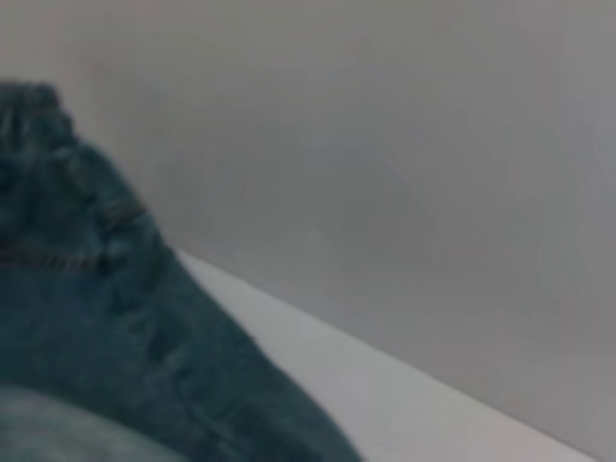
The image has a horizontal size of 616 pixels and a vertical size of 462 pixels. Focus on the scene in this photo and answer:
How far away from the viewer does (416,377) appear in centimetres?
36.8

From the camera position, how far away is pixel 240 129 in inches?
15.30

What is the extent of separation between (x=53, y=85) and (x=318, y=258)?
0.945 feet

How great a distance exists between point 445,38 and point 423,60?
0.015m

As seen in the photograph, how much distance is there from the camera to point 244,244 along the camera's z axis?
0.430 m

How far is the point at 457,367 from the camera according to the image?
35.3 centimetres

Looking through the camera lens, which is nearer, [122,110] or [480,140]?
[480,140]

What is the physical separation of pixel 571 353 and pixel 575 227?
0.071 metres

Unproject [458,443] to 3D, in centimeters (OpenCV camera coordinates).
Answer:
(7.9, 11.6, 32.3)

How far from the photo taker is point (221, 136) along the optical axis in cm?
40.2

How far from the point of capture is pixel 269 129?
37.3 cm

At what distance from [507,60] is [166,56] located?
23.7cm

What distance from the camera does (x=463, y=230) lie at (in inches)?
12.45

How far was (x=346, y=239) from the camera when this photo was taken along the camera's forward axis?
369mm

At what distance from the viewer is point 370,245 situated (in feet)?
1.177

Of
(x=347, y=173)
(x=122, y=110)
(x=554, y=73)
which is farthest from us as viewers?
(x=122, y=110)

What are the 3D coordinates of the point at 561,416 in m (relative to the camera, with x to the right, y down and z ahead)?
(0.135, 0.101, 0.322)

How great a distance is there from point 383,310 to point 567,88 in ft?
0.568

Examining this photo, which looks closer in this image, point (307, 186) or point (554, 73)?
point (554, 73)

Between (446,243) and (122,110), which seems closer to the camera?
(446,243)

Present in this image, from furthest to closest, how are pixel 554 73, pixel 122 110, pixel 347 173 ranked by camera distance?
pixel 122 110 > pixel 347 173 > pixel 554 73

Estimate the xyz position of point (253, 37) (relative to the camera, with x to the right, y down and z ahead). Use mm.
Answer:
(-37, -118, 353)

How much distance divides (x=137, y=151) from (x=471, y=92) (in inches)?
11.13
